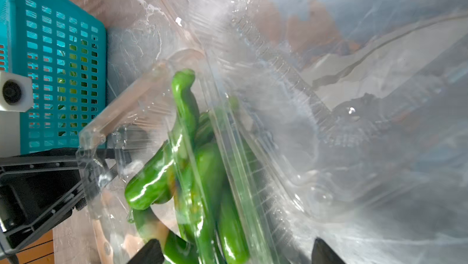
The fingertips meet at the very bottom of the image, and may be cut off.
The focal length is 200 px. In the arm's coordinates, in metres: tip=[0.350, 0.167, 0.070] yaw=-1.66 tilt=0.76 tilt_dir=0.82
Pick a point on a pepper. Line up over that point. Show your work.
Pepper: at (154, 177)
Going straight down, the gripper lands at: (286, 211)
Error right in the picture ≈ -0.070 m
Error up in the picture ≈ 0.023 m
Picture right, in the arm's axes = (cos(yaw), sin(yaw)) = (cos(-1.66), sin(-1.66)) = (-0.089, -0.996)
Picture up, in the arm's axes = (-sin(yaw), cos(yaw)) = (0.996, -0.089)
Move = error right × picture right + error up × picture up = -0.070 × (-0.089, -0.996) + 0.023 × (0.996, -0.089) = (0.029, 0.068) m
Target = tip + move = (0.350, 0.167) + (0.029, 0.068) = (0.379, 0.235) m
Distance to move = √(0.029² + 0.068²) = 0.074 m
Lined up to begin with (within 0.02 m)? 0.074 ≥ 0.02, so no
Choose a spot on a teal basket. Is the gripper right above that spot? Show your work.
Teal basket: at (44, 38)
Going straight down, the gripper lands at: (286, 211)
Error right in the picture ≈ -0.269 m
Error up in the picture ≈ 0.153 m
Picture right, in the arm's axes = (cos(yaw), sin(yaw)) = (cos(-1.66), sin(-1.66)) = (-0.089, -0.996)
Picture up, in the arm's axes = (-sin(yaw), cos(yaw)) = (0.996, -0.089)
Move = error right × picture right + error up × picture up = -0.269 × (-0.089, -0.996) + 0.153 × (0.996, -0.089) = (0.176, 0.254) m
Target = tip + move = (0.350, 0.167) + (0.176, 0.254) = (0.526, 0.421) m
Distance to move = √(0.176² + 0.254²) = 0.309 m
Lined up (within 0.02 m)? 0.309 ≥ 0.02, so no
